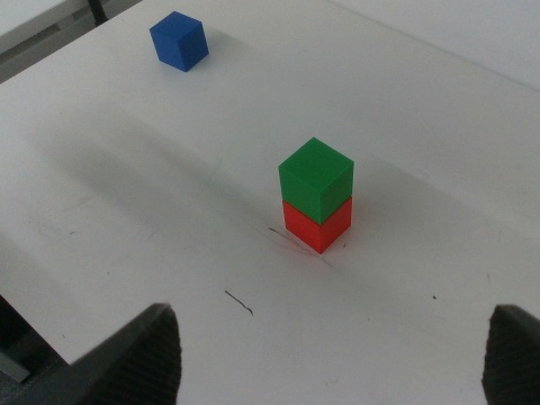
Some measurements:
Query: Give the depth of the small matte red cube at [318, 235] relative to the camera.
A) 49.9 cm
B) 13.8 cm
C) 7.2 cm
D) 26.2 cm
Result: A)
Query: Quick check: fingertips to the green cube at [315, 170], along the approach axis, how far?
A) 7.0 cm
B) 19.8 cm
C) 11.8 cm
D) 33.3 cm
Result: D)
